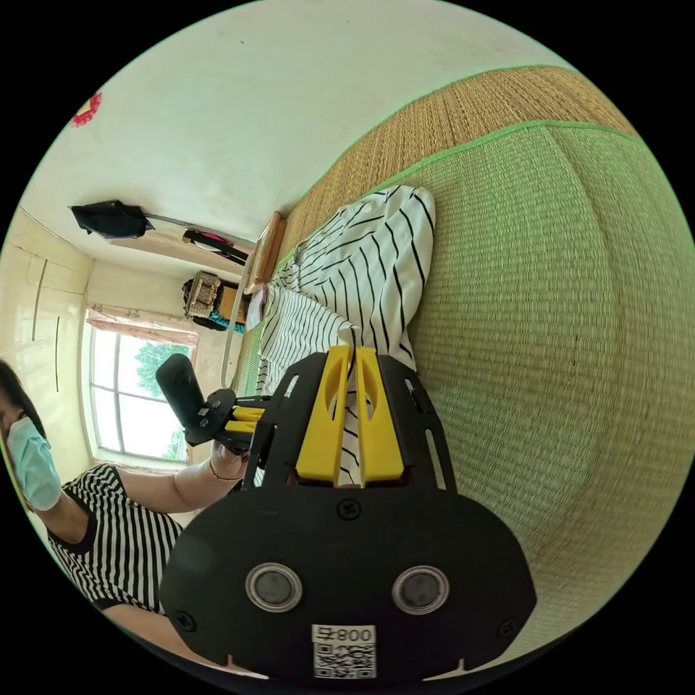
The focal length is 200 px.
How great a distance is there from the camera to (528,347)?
0.122 meters

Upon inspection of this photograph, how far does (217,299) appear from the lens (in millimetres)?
2384

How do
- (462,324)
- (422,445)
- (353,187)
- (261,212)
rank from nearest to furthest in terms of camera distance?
(422,445)
(462,324)
(353,187)
(261,212)

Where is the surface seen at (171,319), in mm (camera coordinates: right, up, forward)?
(-2958, 559, 2536)

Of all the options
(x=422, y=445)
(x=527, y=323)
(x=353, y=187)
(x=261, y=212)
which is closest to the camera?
(x=422, y=445)

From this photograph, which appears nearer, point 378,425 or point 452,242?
point 378,425

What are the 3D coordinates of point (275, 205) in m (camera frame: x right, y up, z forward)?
(-0.379, 0.733, 0.817)

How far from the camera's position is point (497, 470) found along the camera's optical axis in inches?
4.86

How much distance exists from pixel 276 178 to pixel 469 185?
0.819m

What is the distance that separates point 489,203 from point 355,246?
8.79 inches

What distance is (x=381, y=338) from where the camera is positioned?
0.733 ft

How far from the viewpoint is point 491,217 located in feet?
0.490

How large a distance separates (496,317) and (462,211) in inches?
5.24

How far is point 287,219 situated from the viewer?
853 mm

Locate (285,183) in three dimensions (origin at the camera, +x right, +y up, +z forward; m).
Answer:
(-0.276, 0.710, 0.651)

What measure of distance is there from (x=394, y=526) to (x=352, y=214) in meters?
0.436

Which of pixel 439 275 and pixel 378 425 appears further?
pixel 439 275

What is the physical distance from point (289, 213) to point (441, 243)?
3.231 ft

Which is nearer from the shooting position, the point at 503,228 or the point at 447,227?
the point at 503,228

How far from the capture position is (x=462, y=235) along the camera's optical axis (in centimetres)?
17.7

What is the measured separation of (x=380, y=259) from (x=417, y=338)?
126 millimetres

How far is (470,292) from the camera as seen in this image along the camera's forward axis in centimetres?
16.9

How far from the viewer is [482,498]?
125 millimetres
